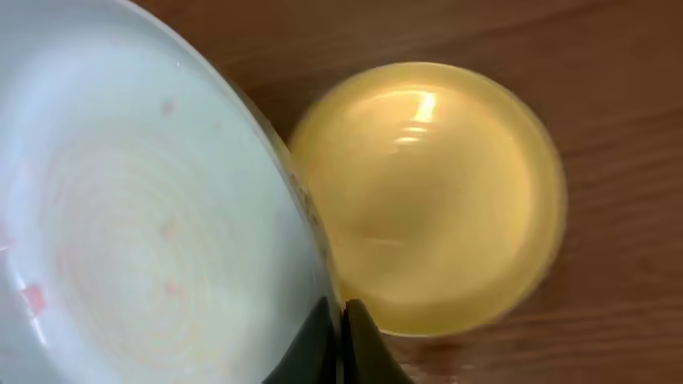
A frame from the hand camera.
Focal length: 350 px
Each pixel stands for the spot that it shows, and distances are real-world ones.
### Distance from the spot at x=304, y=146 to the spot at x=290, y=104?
About 4.4 cm

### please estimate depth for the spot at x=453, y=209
About 24.5 cm

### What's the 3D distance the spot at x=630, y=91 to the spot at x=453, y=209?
About 14.0 cm

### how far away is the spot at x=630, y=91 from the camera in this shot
About 22.9 cm

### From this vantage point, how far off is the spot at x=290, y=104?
About 26.6 cm

